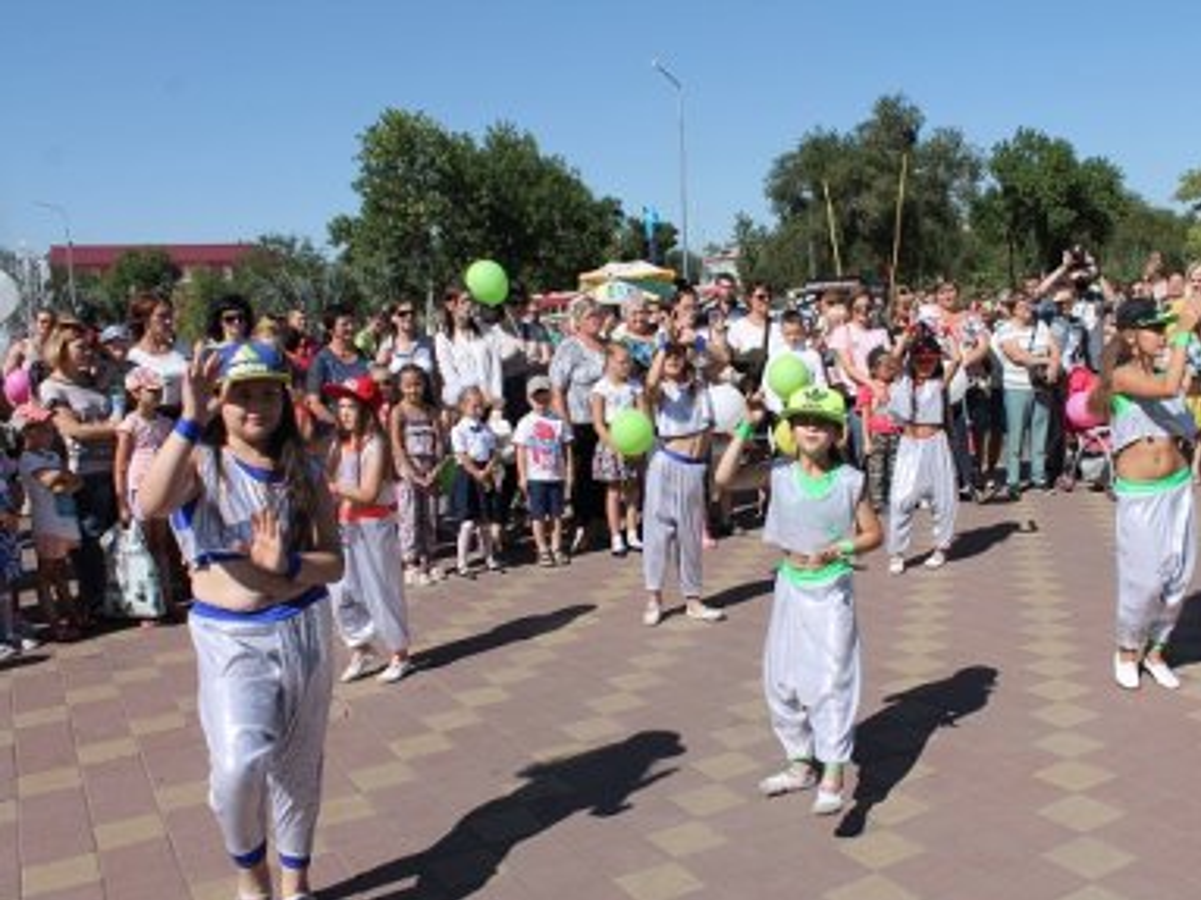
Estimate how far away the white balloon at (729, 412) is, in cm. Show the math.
Edge pixels: (727, 382), (727, 434)
Real size ~ 40.5 cm
Size in the image = 434 - 382 = 52 px
Focal length ~ 1150 px
Distance = focal length * real size / size in the image = 1150 * 40.5 / 52 = 895.7 cm
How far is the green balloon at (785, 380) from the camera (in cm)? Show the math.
Edge pixels: (767, 388), (804, 361)
Real size ~ 24.7 cm
Size in the image = sqrt((804 - 767)**2 + (388 - 361)**2) = 46 px
Distance = focal length * real size / size in the image = 1150 * 24.7 / 46 = 617.5 cm
